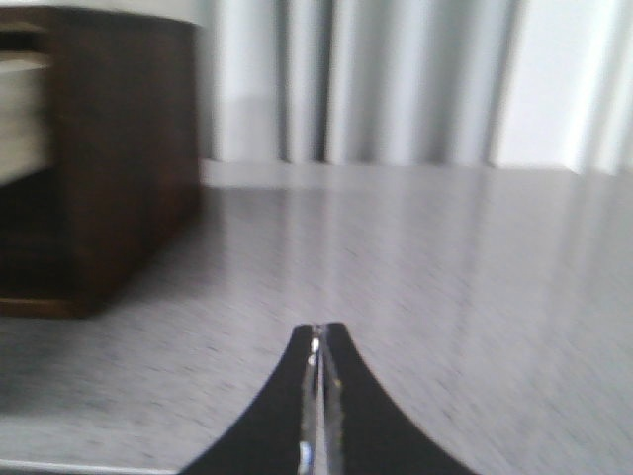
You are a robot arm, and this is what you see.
Order the surface at (568, 140) and the surface at (526, 372) by distance to the camera: which is closest?
The surface at (526, 372)
distance the surface at (353, 272) and the surface at (161, 345)
[mm]
164 mm
Work out how far the surface at (279, 25) is from the camera's viewpoint. [mm]
735 mm
How far is the surface at (430, 410) to the surface at (257, 190) (mm)?
429 mm
What's the camera's distance to the surface at (430, 410) (mm)?
256 mm
